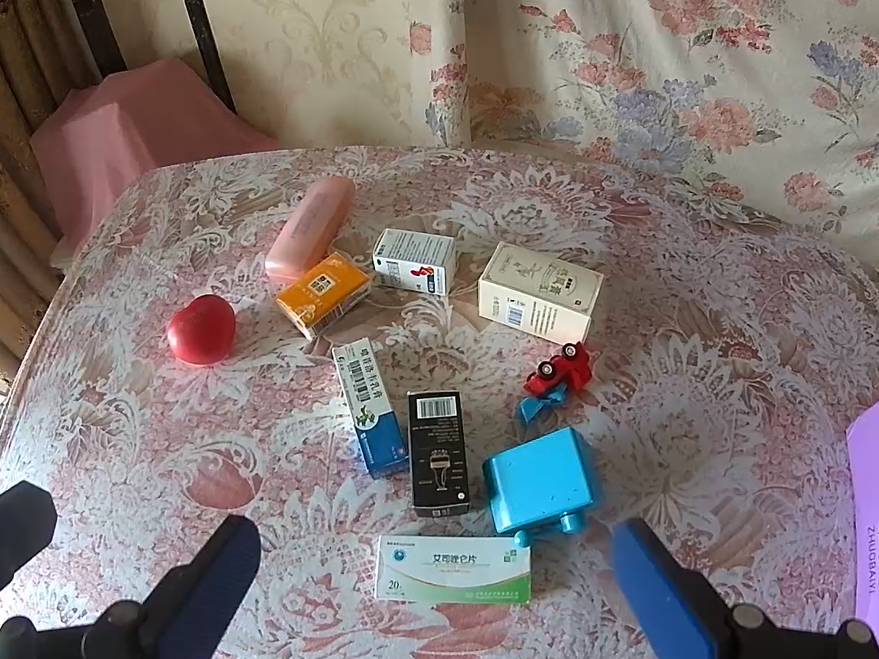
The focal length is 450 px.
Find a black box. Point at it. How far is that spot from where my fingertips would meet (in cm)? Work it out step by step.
Where the fingertips would meet: pixel (438, 520), depth ≈ 12.9 cm
Black box: pixel (440, 451), depth ≈ 30.5 cm
Ahead = object depth − fingertip depth = 30.5 − 12.9 = 17.6 cm
Right of the fingertips ≈ 0.2 cm
Down from the fingertips ≈ 0.1 cm
Distance = √(ahead² + right² + down²) = √(17.6² + 0.2² + 0.1²) = 17.6 cm
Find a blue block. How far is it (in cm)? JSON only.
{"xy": [543, 480], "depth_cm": 28.2}
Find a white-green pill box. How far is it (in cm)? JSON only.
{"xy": [454, 568], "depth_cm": 28.6}
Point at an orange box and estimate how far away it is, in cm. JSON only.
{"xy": [324, 295], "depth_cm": 38.1}
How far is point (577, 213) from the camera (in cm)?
45.1
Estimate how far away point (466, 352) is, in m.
0.381
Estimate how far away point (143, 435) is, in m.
0.360
